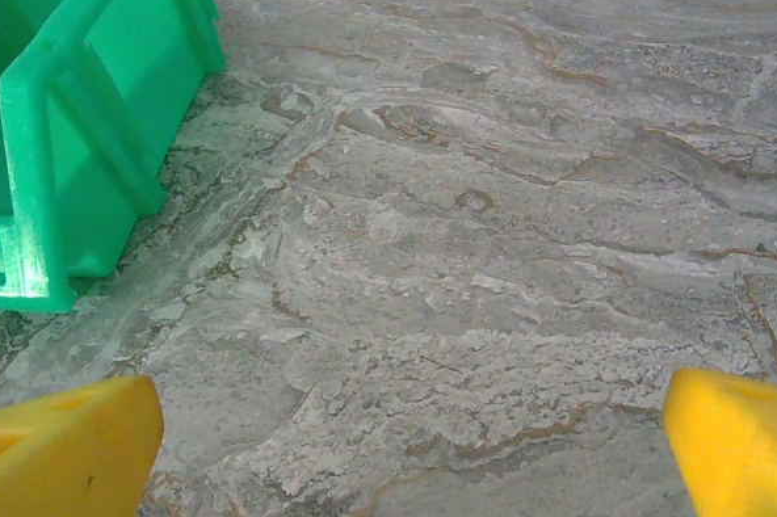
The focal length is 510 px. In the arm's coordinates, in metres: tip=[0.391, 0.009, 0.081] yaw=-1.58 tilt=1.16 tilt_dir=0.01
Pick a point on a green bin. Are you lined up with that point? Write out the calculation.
Green bin: pixel (101, 12)
Where the gripper would land if lowered vertically: (425, 482)
Offset right in the picture ≈ -0.098 m
Offset up in the picture ≈ 0.121 m
Picture right, in the arm's axes = (cos(yaw), sin(yaw)) = (cos(-1.58), sin(-1.58)) = (-0.009, -1.000)
Picture up, in the arm's axes = (-sin(yaw), cos(yaw)) = (1.000, -0.009)
Move = offset right · picture right + offset up · picture up = -0.098 · (-0.009, -1.000) + 0.121 · (1.000, -0.009) = (0.122, 0.097) m
New position = tip + move = (0.391, 0.009) + (0.122, 0.097) = (0.513, 0.106) m
Length of the move = √(0.122² + 0.097²) = 0.156 m
Lined up (within 0.02 m)? 0.156 ≥ 0.02, so no
